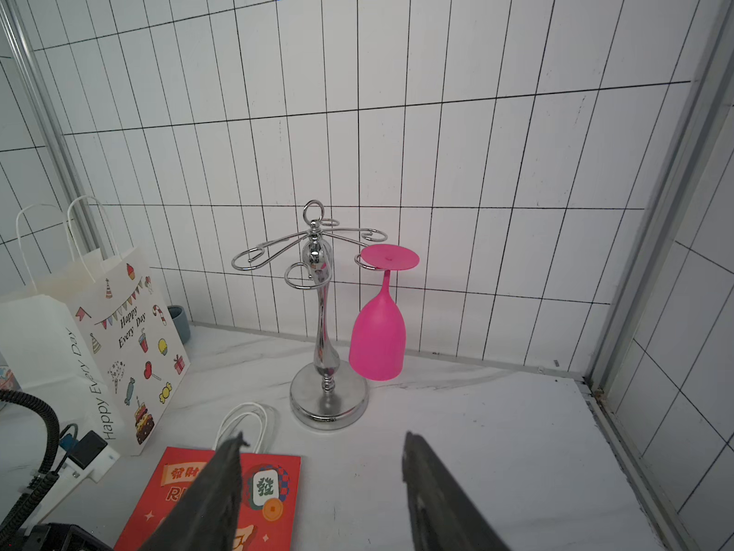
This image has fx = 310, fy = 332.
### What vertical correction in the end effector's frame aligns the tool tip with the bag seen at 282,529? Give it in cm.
35 cm down

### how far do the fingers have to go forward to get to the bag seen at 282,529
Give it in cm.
16 cm

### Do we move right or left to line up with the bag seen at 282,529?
left

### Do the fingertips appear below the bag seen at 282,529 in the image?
no

